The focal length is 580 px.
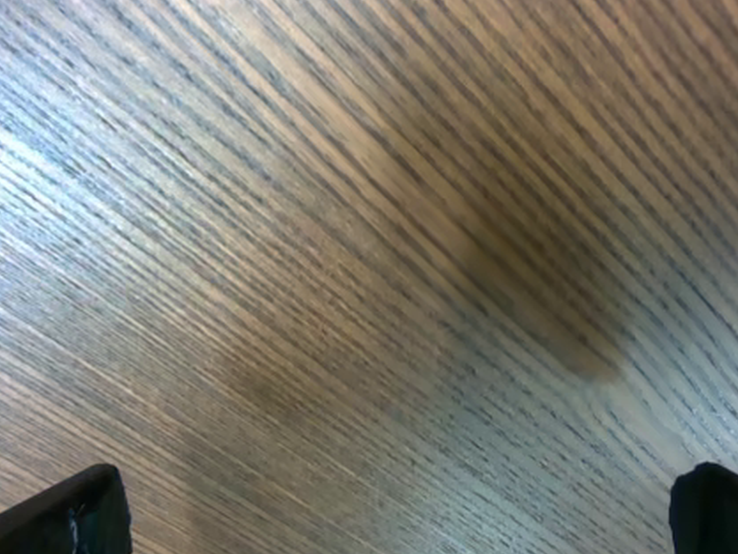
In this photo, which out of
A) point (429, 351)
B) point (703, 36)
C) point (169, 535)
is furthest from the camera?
point (169, 535)

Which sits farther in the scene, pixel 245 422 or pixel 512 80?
pixel 245 422

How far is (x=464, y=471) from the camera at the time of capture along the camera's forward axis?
120 millimetres

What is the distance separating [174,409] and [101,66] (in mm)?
66

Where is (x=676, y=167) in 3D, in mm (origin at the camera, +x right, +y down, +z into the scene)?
(50, -18, 90)

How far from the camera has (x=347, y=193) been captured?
0.322 ft

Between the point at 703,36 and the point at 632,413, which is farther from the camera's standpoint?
the point at 632,413

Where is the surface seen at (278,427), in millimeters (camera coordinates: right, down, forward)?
(-18, 31, 120)

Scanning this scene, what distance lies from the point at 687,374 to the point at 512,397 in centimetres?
3.4

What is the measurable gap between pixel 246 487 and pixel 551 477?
6.6cm

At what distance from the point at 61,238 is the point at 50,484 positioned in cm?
6.1

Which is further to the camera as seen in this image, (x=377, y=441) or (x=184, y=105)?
(x=377, y=441)

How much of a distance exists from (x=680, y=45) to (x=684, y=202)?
2.5cm

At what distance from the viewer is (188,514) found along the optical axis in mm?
132

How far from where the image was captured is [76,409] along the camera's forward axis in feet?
0.403

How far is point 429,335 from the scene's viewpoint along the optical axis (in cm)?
10.7

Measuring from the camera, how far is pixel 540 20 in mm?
85

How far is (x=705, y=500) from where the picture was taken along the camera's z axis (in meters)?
0.085

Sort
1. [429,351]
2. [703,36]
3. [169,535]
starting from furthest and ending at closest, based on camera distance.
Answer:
[169,535], [429,351], [703,36]

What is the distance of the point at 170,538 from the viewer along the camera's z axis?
0.446ft

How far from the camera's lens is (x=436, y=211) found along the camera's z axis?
0.320ft

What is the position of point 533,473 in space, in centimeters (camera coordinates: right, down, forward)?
(3.5, 4.2, 11.8)

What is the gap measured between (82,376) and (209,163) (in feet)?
0.177
